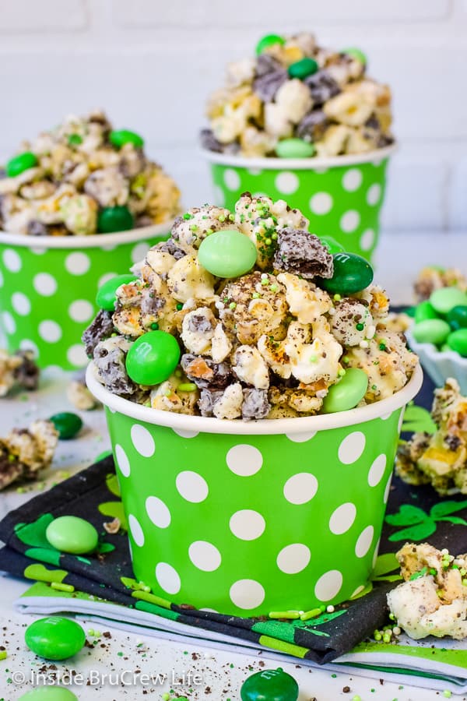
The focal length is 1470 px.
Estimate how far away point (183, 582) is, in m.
0.418
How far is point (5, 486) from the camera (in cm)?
50.1
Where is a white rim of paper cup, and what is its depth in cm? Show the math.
Pixel: (254, 425)
Edge pixels: (90, 390), (405, 404)
Apparent span = √((405 − 90)² + (404 − 390)²) = 315 px
Real span ≈ 8.4 cm
Depth = focal length × real span / apparent span = 1470 × 8.4 / 315 = 39.2 cm
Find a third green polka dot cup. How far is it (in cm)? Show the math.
Pixel: (254, 501)
Edge pixels: (124, 501), (385, 501)
Apparent span = 385 − 124 = 261 px
Real span ≈ 7.2 cm
Depth = focal length × real span / apparent span = 1470 × 7.2 / 261 = 40.6 cm
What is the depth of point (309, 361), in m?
0.388
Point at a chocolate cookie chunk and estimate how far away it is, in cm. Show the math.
Pixel: (302, 255)
Edge pixels: (277, 240), (332, 272)
Apparent span = √((332 − 277)² + (272 − 240)²) = 64 px
Real span ≈ 1.7 cm
Depth = focal length × real span / apparent span = 1470 × 1.7 / 64 = 39.0 cm
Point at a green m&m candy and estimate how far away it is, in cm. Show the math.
Pixel: (54, 638)
Edge pixels: (24, 636), (85, 639)
Apparent span = √((85 − 24)² + (639 − 636)²) = 61 px
Real span ≈ 1.7 cm
Depth = focal length × real span / apparent span = 1470 × 1.7 / 61 = 41.0 cm
